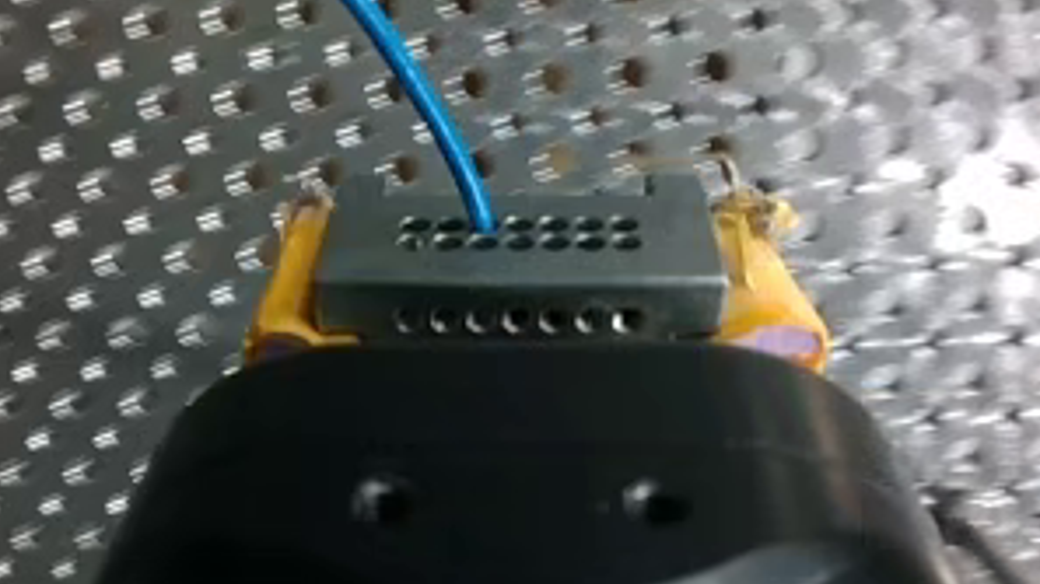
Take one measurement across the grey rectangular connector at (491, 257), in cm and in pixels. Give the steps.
Real span ≈ 4.7 cm
Endpoints: (320, 257), (719, 257)
Span in pixels = 719 - 320 = 399 px
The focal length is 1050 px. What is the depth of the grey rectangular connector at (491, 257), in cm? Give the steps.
Depth = focal length * real span / span in pixels = 1050 * 4.7 / 399 = 12.4 cm
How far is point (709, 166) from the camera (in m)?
0.261
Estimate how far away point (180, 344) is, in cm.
28.7
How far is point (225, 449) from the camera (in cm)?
8.4
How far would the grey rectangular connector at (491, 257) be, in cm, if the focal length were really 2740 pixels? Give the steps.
Depth = focal length * real span / span in pixels = 2740 * 4.7 / 399 = 32.3 cm
